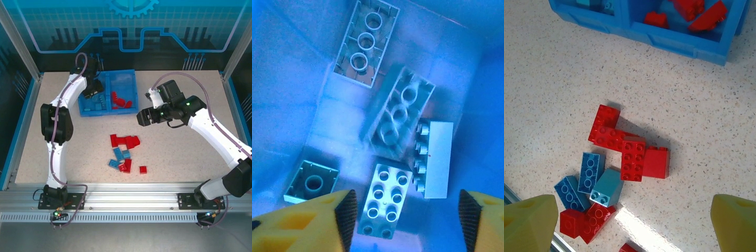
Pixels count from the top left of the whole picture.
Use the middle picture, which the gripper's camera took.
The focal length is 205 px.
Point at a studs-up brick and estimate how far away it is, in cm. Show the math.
Position in the image: (385, 200)
Opposite edges: (374, 236), (395, 167)
Apparent size = √((395 - 374)² + (236 - 167)²) = 72 px
Actual size ≈ 6.2 cm
Depth = focal length · actual size / apparent size = 205 · 6.2 / 72 = 17.7 cm
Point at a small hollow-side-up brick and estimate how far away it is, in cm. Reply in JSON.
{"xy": [313, 182], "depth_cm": 16.5}
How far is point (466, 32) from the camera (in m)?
0.185
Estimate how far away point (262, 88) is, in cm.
8.6
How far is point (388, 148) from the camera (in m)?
0.168
